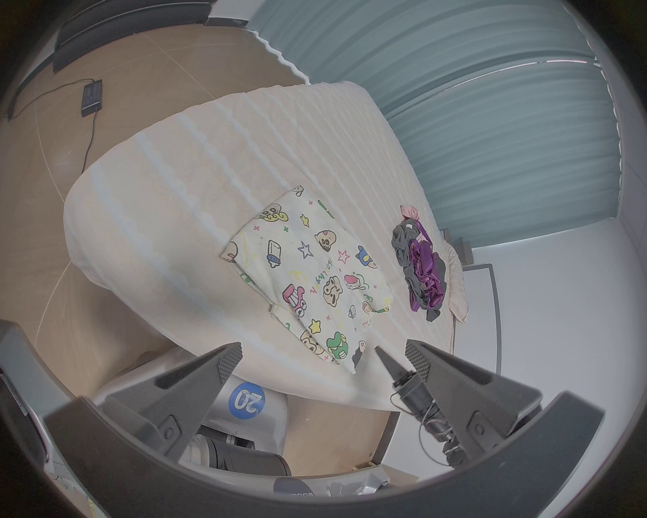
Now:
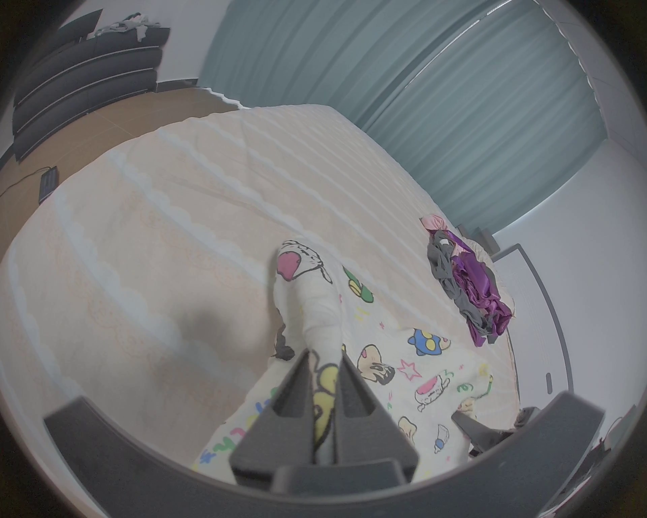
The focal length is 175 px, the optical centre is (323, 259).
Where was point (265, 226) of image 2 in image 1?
[301, 177]
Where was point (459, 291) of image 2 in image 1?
[409, 263]
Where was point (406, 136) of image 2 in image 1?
[423, 135]
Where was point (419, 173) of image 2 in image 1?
[423, 171]
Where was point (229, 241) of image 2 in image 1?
[285, 179]
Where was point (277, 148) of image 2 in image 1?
[314, 129]
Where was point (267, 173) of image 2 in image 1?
[306, 147]
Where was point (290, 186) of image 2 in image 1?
[317, 158]
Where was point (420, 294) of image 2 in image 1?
[375, 247]
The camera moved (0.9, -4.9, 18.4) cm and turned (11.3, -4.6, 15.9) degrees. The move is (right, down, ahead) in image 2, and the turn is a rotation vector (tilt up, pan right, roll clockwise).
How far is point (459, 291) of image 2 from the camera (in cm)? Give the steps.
Same point in image 1: (409, 263)
Lens distortion: too large to triangulate
Depth by eye: about 38.8 cm
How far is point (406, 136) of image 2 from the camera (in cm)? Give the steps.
Same point in image 1: (423, 135)
Lens distortion: too large to triangulate
Depth by eye: about 109.6 cm
